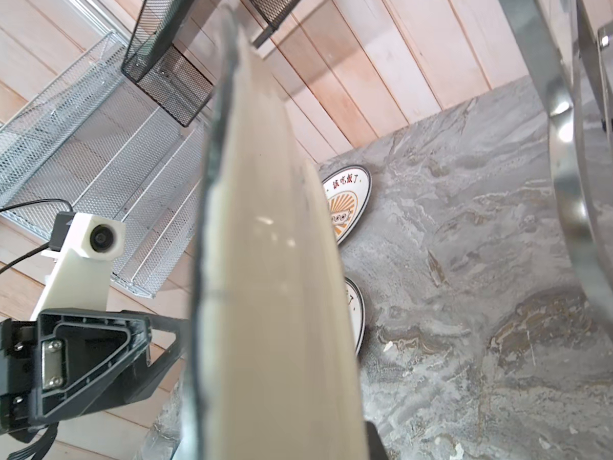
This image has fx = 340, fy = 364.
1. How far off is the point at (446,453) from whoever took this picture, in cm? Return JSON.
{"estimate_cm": 24.8}
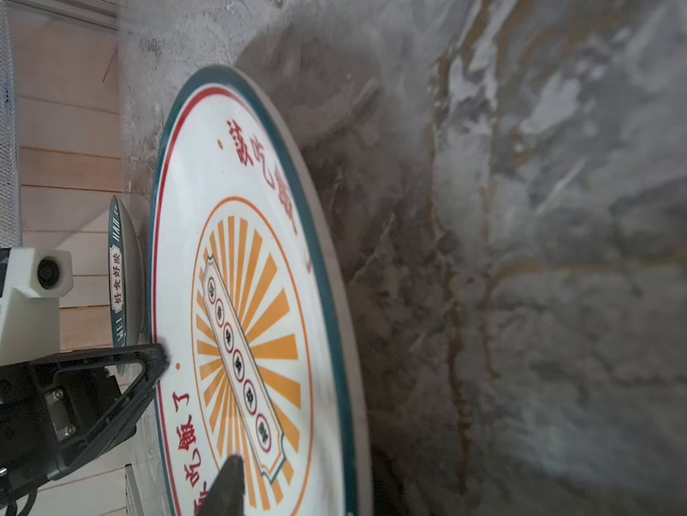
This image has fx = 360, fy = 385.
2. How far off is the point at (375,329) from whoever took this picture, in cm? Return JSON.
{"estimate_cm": 9.1}
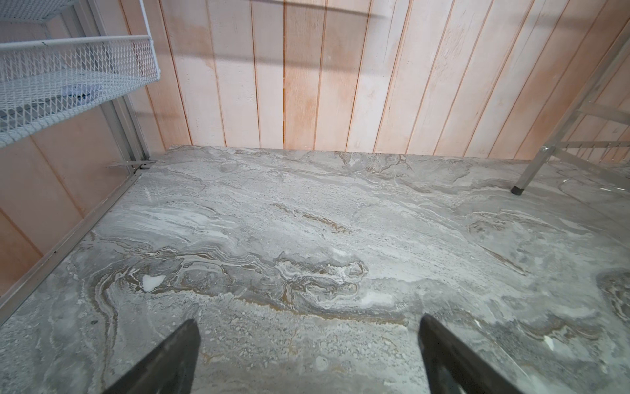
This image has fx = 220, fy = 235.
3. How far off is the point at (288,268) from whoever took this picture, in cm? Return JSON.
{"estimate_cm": 24.6}
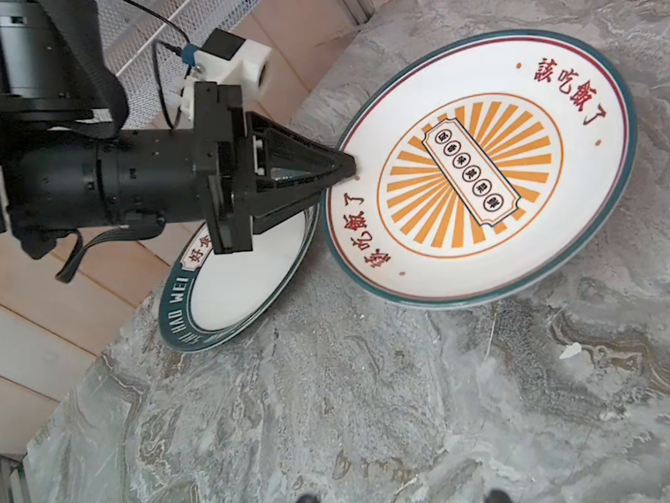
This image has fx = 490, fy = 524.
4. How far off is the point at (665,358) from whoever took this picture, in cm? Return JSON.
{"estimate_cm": 22.4}
